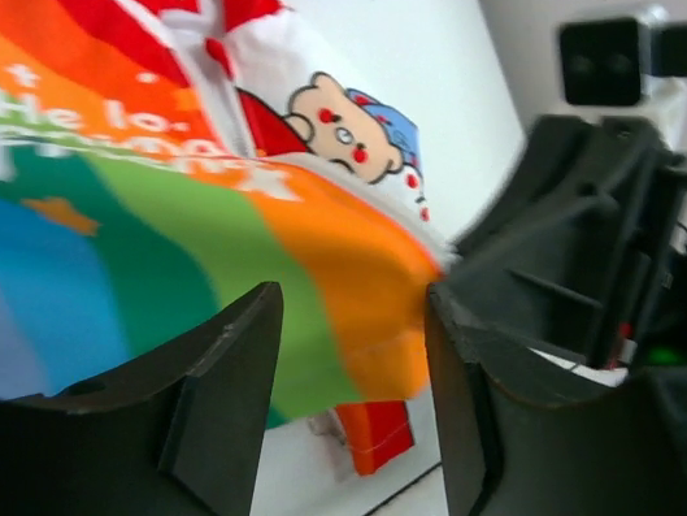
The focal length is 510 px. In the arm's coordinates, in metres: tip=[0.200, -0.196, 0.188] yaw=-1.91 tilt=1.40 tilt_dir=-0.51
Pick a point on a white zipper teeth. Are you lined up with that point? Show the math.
White zipper teeth: pixel (440, 255)
Spot straight below the gripper: (110, 373)
Gap right in the picture ≈ 0.037 m
Gap up in the picture ≈ 0.018 m
Picture right, in the arm's axes = (cos(yaw), sin(yaw)) = (cos(-1.91), sin(-1.91)) = (-0.333, -0.943)
Picture up, in the arm's axes = (-sin(yaw), cos(yaw)) = (0.943, -0.333)
Move = gap right × picture right + gap up × picture up = 0.037 × (-0.333, -0.943) + 0.018 × (0.943, -0.333) = (0.005, -0.041) m
Target = tip + move = (0.200, -0.196) + (0.005, -0.041) = (0.205, -0.237) m
Distance to move = √(0.005² + (-0.041)²) = 0.041 m
Lined up (within 0.02 m)? 0.041 ≥ 0.02, so no
